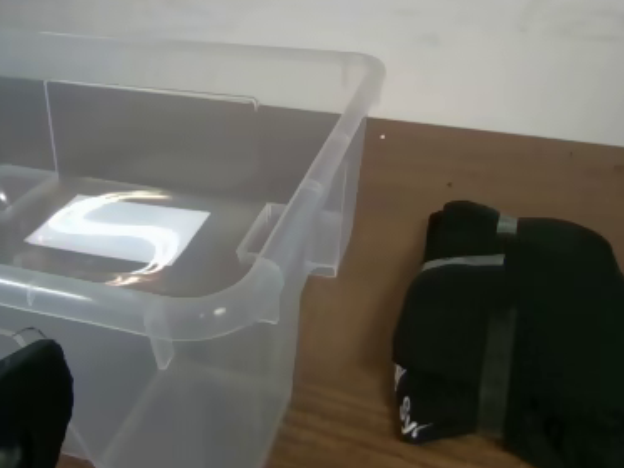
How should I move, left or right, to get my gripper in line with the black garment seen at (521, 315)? Right.
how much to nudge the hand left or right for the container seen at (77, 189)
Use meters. Left 0.223 m.
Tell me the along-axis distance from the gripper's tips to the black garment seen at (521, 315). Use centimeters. 15.3 cm.
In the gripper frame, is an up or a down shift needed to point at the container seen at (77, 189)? Down.
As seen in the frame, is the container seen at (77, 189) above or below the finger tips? Above.
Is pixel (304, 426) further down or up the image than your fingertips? Down.
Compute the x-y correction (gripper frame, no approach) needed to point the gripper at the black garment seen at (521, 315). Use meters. Right 0.099 m, down 0.114 m.
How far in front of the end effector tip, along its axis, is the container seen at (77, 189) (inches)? 13.9 in.
